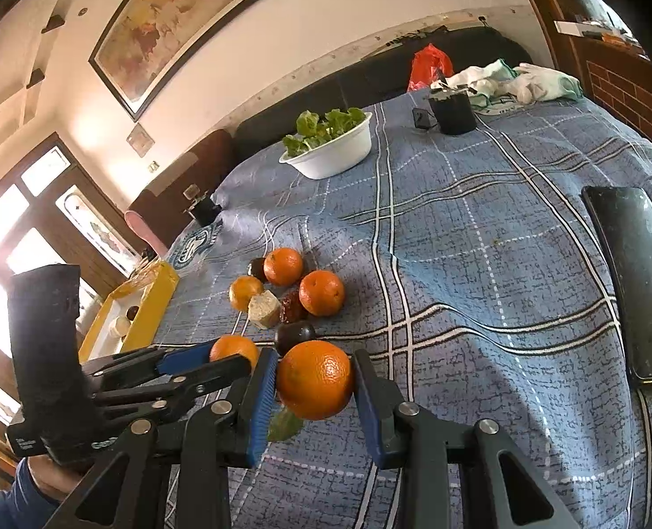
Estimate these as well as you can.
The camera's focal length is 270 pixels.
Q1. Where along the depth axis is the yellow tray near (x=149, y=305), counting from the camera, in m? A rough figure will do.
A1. about 0.34 m

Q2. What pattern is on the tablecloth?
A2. Crossing light and dark lines, like a plaid

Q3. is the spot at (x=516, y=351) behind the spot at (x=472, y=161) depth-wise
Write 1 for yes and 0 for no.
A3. 0

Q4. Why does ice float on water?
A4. Ice is less dense than liquid water, so it floats.

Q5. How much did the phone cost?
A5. The photo doesn't show what the phone cost.

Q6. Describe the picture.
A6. A black gripper reaches toward oranges and other small items on a cloth-covered table, with a white bowl of leafy greens, a phone and a yellow box nearby, in a room with a framed picture and a door.

